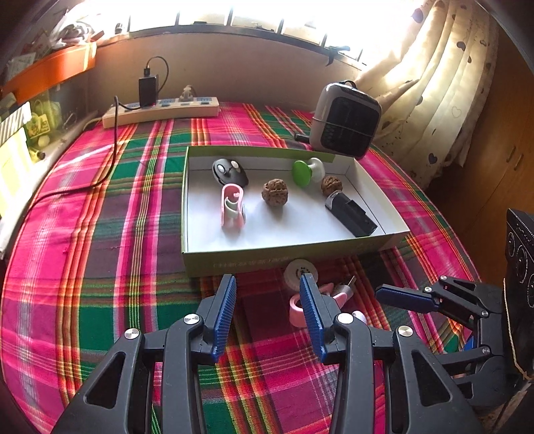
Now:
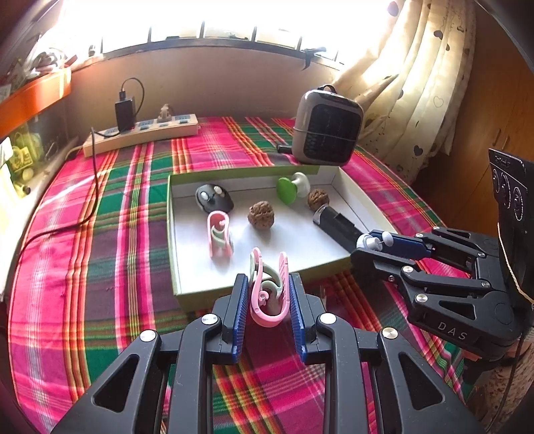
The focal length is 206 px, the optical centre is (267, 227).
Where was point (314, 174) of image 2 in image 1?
[329, 162]
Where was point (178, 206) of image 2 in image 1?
[193, 177]
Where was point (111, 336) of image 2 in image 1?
[108, 295]
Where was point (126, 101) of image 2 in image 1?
[150, 78]
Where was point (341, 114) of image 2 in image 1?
[360, 108]
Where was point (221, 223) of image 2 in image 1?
[235, 195]
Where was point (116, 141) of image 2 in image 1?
[136, 115]
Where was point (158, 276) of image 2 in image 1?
[166, 239]
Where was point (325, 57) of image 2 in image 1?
[348, 56]
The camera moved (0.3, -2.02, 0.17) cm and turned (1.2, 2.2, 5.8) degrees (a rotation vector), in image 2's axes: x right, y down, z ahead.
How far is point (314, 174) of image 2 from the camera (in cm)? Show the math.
Match in image 1: (329, 162)
Lens distortion: too large to triangulate
Depth by eye ≈ 28.4 cm
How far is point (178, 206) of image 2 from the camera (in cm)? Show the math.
Match in image 1: (193, 177)
Lens distortion: too large to triangulate
Depth by eye ≈ 22.4 cm
